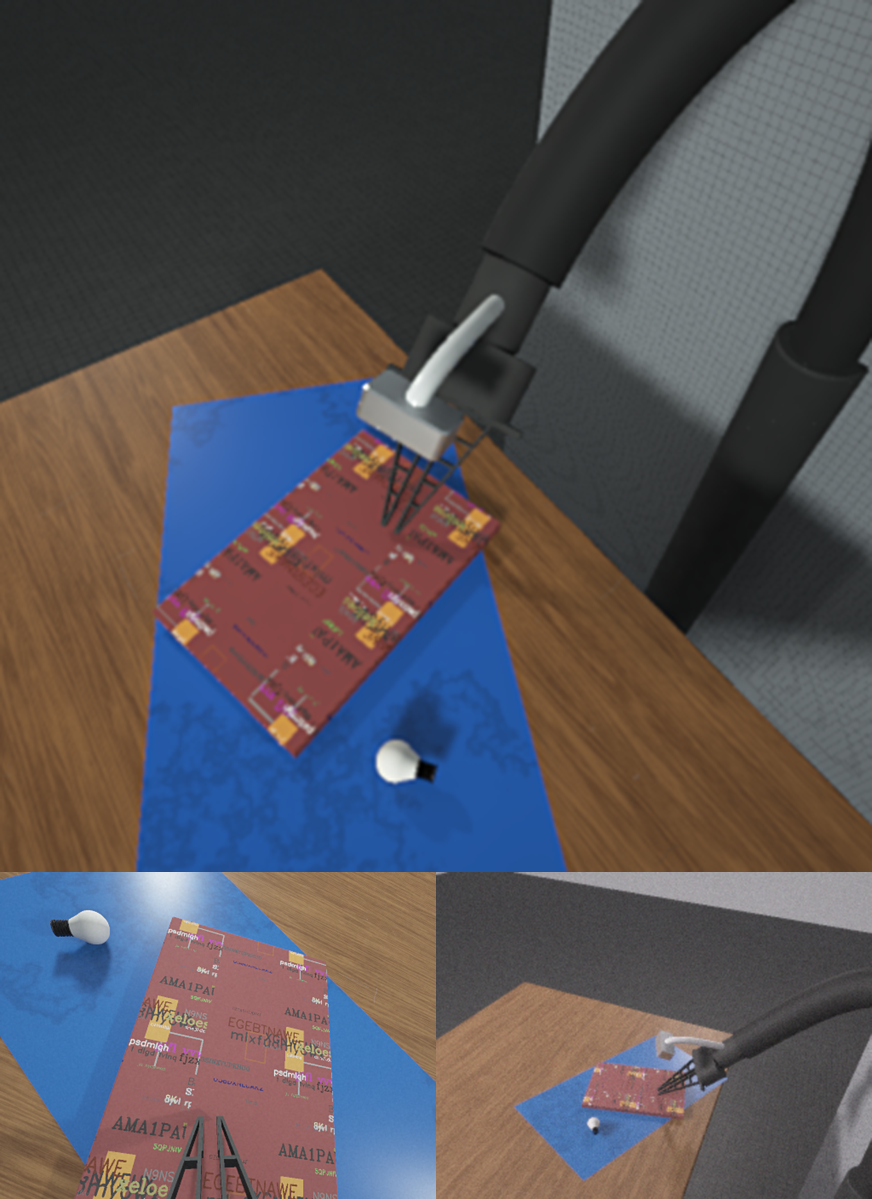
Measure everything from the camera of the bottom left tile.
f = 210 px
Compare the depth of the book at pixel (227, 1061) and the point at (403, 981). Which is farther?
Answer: That would be the point at (403, 981).
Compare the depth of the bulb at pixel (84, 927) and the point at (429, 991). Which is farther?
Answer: That would be the point at (429, 991).
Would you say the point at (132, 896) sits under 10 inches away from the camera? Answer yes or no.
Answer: Yes.
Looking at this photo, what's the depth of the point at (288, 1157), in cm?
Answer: I'd say 13.4 centimeters.
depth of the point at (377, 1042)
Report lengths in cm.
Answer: Looks like 19.5 centimeters.
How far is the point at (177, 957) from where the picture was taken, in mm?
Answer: Approximately 172 millimeters.
